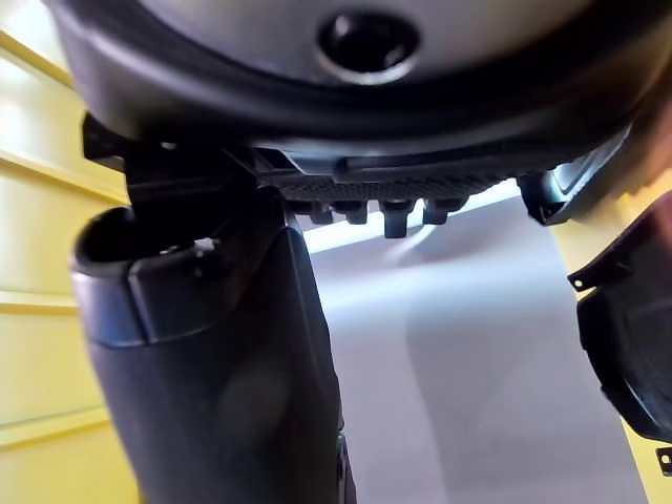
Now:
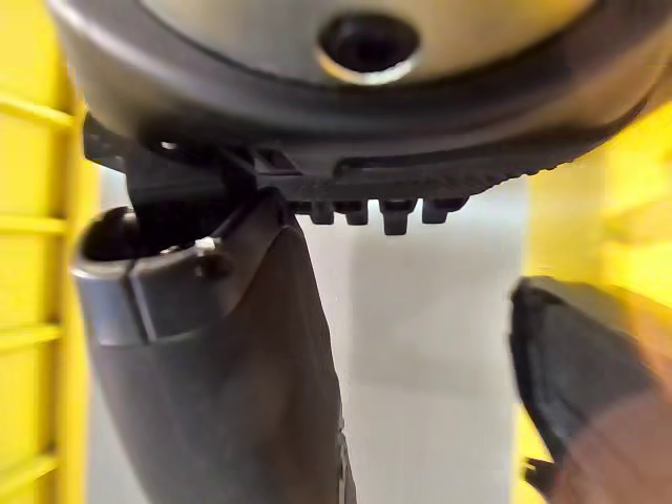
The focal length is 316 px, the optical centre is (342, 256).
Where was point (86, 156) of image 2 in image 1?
on the gripper
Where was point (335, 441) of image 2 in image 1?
on the gripper
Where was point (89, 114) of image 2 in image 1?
on the gripper
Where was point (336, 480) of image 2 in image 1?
on the gripper
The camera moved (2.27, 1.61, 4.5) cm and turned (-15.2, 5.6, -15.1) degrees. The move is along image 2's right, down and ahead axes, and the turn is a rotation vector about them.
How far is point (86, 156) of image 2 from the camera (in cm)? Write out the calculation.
Same point in image 1: it moves with the camera, so can't triangulate
Depth ~ 6.5 cm
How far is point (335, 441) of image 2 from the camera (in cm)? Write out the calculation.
Same point in image 1: it moves with the camera, so can't triangulate
Depth ~ 8.3 cm
